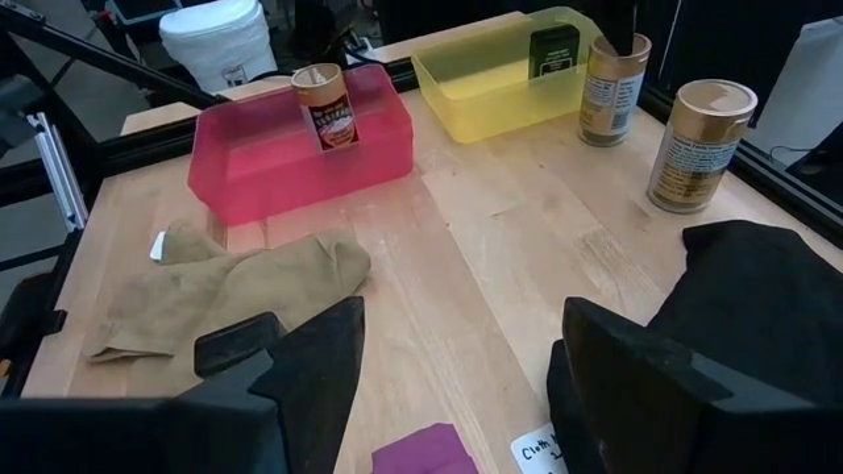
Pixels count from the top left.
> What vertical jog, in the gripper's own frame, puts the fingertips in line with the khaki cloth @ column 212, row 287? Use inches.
The gripper's vertical error to the khaki cloth @ column 212, row 287, expressed in its own frame, is 5 inches down.
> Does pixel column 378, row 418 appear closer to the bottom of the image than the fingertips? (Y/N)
Y.
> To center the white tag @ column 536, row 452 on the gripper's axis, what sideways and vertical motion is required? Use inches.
Correction is 3 inches to the right and 7 inches down.
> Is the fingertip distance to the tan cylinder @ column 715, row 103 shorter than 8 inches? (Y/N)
N
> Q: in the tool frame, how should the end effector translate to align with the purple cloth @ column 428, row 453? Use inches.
I'd say 0 inches to the left and 7 inches down.
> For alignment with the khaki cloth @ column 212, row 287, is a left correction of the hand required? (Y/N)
Y
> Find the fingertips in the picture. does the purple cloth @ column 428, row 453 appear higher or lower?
In the picture, the purple cloth @ column 428, row 453 appears lower than the fingertips.
